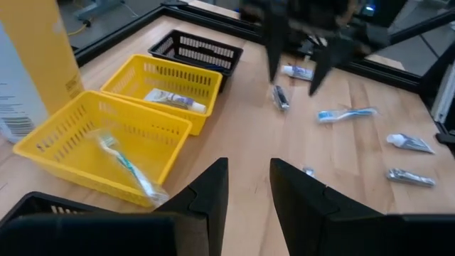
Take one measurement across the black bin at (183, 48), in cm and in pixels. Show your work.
Actual span ≈ 15.4 cm
Opposite edges: (165, 35), (232, 71)
Apparent span = √((232 − 165)² + (71 − 35)²) = 76 px
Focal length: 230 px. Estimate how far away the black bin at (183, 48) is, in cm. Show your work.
Depth = focal length × actual span ÷ apparent span = 230 × 15.4 ÷ 76 = 46.6 cm
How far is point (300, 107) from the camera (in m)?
0.46
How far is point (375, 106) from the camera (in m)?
0.52
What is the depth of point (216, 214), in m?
0.07
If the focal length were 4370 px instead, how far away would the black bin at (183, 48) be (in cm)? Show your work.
Depth = focal length × actual span ÷ apparent span = 4370 × 15.4 ÷ 76 = 885.5 cm
